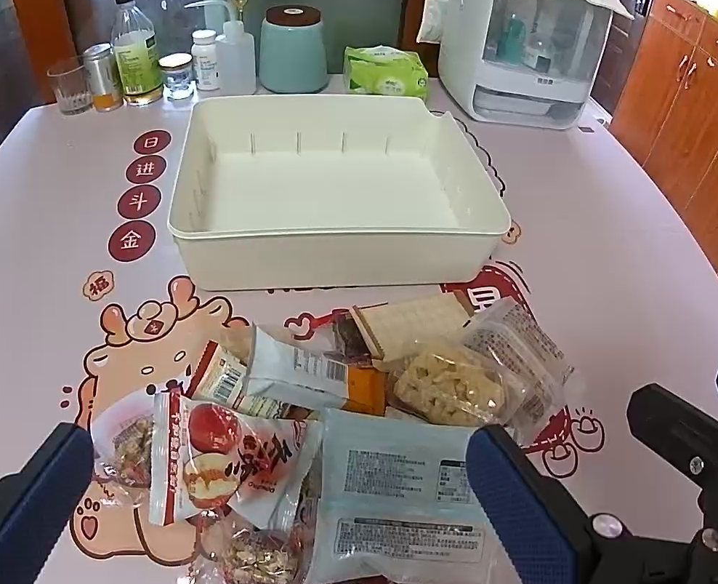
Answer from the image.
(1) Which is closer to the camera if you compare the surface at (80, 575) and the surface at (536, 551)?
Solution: The surface at (536, 551)
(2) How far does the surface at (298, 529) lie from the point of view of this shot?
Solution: About 10.7 inches
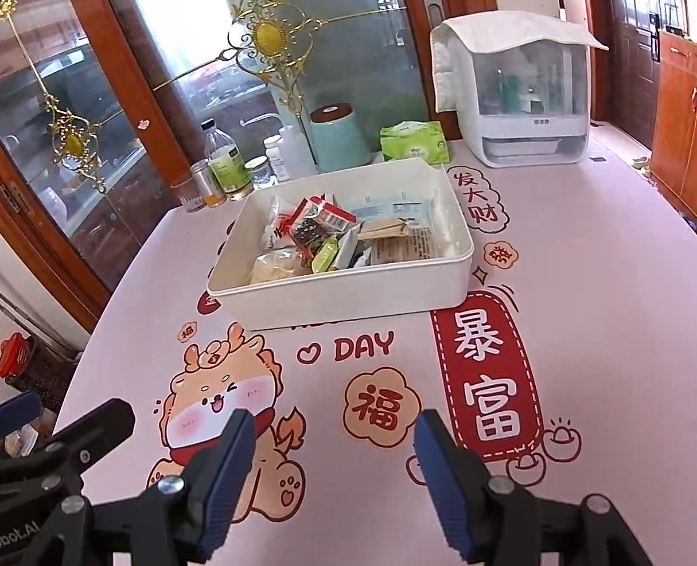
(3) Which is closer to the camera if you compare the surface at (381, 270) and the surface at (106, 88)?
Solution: The surface at (381, 270)
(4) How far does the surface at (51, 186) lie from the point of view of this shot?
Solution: About 43.1 inches
